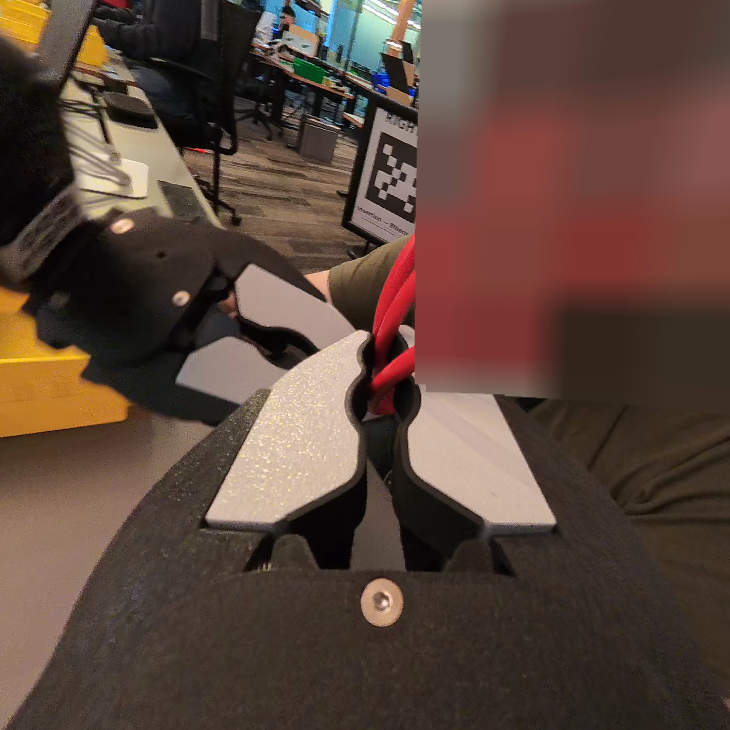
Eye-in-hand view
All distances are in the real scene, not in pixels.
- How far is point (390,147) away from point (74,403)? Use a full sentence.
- A straight line from point (390,147) to point (74,403) would be 76.6 centimetres long.
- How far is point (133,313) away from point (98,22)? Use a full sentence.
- A straight line from point (133,313) to point (98,22) would be 221.4 centimetres long.
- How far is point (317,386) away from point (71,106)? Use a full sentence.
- A straight line from point (317,386) to point (71,106) would be 147.9 centimetres long.
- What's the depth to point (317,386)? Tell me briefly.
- In camera coordinates, point (317,386) has a depth of 9.7 centimetres.
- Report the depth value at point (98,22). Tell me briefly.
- In camera coordinates, point (98,22) has a depth of 151.2 centimetres.
